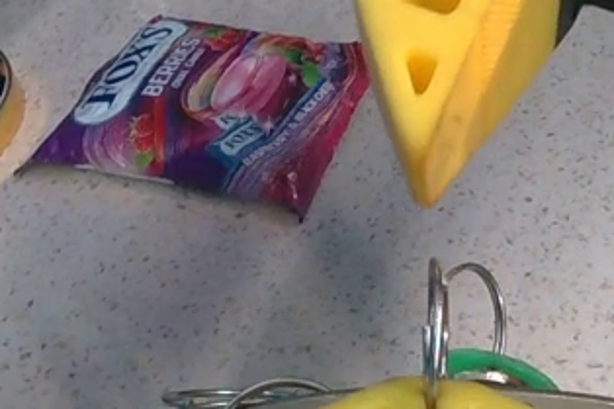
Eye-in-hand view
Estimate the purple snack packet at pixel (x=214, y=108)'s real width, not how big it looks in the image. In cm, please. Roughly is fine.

That'd be about 14 cm.

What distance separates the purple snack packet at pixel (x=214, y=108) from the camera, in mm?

It's 394 mm away.

